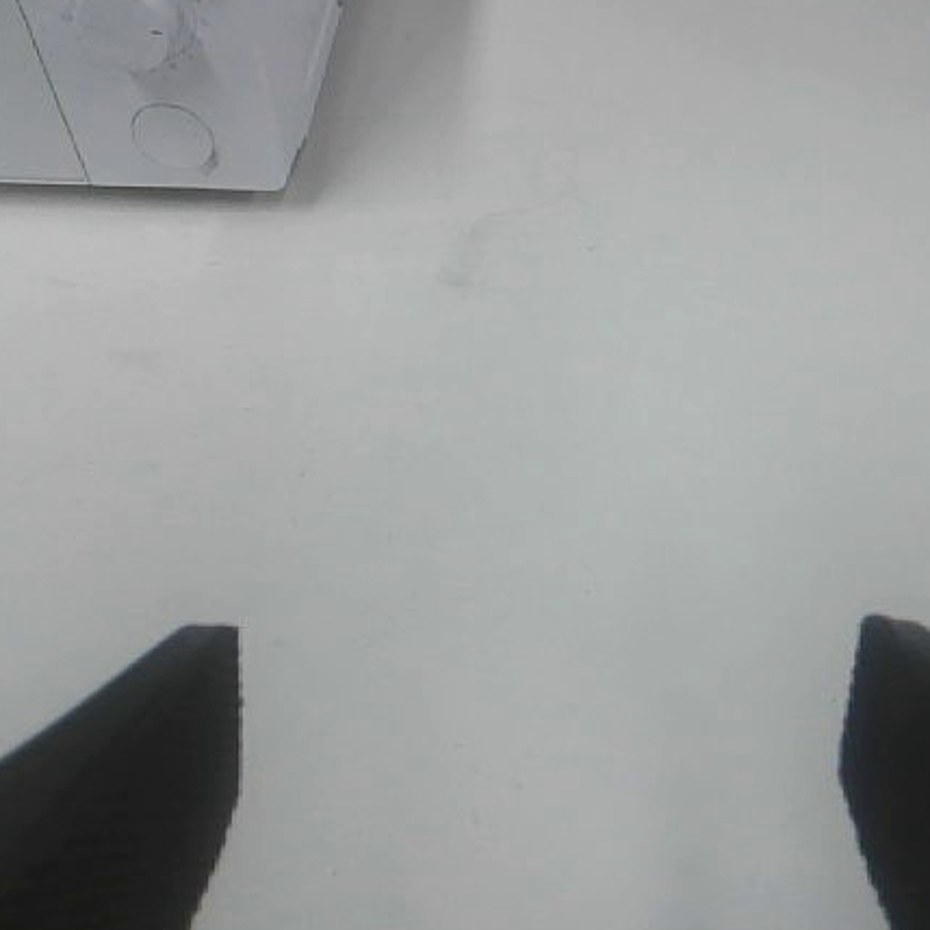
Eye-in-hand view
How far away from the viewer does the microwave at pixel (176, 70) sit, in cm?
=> 45.4 cm.
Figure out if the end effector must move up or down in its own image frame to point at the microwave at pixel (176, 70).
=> Up.
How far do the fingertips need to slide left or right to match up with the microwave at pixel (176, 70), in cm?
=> 14.5 cm to the left.
